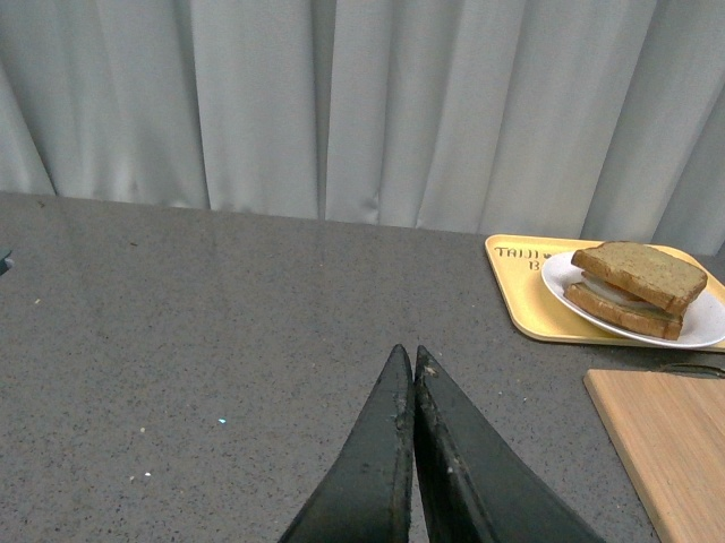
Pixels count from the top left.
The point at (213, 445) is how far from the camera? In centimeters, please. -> about 37 cm
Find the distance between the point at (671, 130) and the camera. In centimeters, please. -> about 60 cm
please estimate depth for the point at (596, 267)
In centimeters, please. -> about 49 cm
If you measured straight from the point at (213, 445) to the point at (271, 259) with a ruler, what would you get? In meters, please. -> about 0.30 m
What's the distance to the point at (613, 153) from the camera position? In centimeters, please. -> about 65 cm
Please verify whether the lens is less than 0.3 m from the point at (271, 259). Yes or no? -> no
